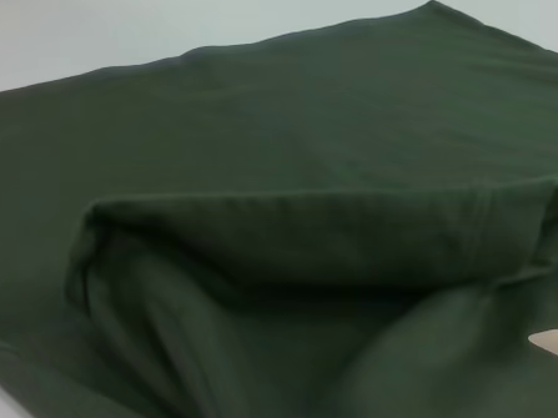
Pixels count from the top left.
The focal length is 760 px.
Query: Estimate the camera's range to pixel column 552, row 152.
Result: 45.7 cm
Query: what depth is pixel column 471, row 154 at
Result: 45.3 cm
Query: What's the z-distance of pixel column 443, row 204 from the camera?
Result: 31.5 cm
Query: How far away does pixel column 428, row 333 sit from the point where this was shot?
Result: 30.0 cm
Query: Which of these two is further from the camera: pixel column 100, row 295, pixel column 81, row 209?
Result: pixel column 81, row 209
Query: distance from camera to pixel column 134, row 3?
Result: 69.0 cm
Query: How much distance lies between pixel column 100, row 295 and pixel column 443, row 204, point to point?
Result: 14.5 cm
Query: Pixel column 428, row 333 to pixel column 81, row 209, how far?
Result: 18.4 cm
